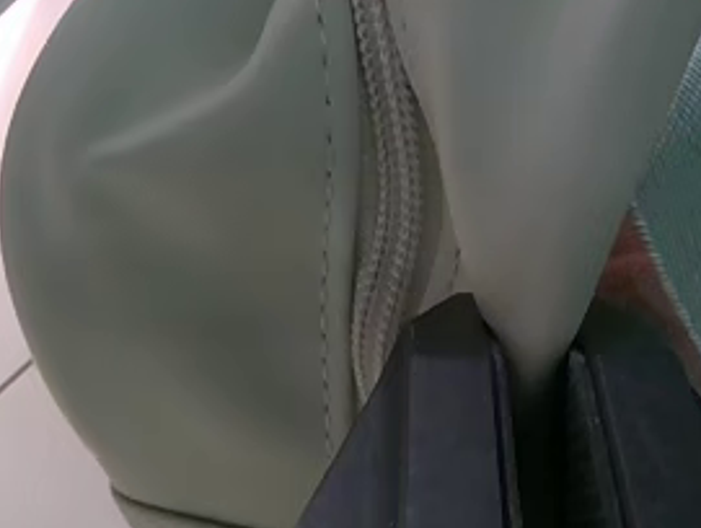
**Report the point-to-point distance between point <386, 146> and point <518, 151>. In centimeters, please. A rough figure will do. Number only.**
2

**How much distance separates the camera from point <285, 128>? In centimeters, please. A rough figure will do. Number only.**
10

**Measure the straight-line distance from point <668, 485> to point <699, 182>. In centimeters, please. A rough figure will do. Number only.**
4

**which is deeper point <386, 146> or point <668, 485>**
point <386, 146>

